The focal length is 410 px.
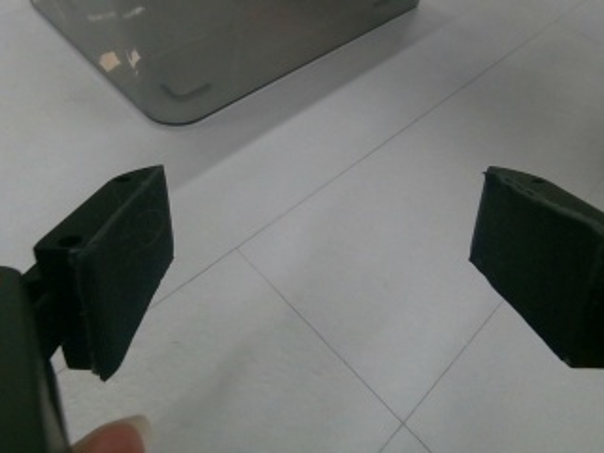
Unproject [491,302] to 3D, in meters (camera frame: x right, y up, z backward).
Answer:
(0.082, -0.033, -0.178)

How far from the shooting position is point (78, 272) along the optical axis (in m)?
0.070

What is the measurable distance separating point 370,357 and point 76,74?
0.217m

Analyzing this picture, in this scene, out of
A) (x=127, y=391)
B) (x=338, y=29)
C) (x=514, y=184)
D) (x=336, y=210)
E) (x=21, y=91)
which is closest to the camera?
(x=514, y=184)

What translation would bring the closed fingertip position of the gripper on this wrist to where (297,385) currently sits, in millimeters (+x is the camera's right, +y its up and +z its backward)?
(-5, -63, -43)

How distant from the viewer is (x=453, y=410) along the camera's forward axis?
0.152m

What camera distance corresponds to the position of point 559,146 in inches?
9.36

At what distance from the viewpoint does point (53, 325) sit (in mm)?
73

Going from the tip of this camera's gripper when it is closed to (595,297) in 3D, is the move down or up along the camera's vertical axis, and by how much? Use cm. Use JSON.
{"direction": "down", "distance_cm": 1.7}

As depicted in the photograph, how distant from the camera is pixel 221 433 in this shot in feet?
0.456

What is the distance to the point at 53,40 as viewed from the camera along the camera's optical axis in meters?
0.242

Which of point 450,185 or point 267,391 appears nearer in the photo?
point 267,391

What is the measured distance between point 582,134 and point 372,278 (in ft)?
0.562

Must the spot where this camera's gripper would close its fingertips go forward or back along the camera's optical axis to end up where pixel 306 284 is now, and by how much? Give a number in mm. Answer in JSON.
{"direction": "forward", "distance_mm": 66}

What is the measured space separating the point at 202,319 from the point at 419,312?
89 millimetres

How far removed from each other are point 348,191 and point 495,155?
0.091 meters

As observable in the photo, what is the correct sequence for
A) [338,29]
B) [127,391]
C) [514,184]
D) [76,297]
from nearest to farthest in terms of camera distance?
1. [76,297]
2. [514,184]
3. [127,391]
4. [338,29]

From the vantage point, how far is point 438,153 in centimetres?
22.4

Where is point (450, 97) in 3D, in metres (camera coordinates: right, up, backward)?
(0.091, 0.079, -0.251)

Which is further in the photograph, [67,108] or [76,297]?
[67,108]

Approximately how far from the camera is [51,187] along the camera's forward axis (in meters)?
0.186

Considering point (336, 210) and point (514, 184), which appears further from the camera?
point (336, 210)

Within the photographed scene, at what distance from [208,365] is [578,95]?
11.02 inches

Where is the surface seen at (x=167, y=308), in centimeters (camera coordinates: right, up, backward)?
(-5.3, -3.2, -16.1)

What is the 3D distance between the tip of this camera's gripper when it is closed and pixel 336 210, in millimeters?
89

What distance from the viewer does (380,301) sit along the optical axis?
0.567 feet

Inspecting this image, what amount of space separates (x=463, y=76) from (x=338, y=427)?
8.88 inches
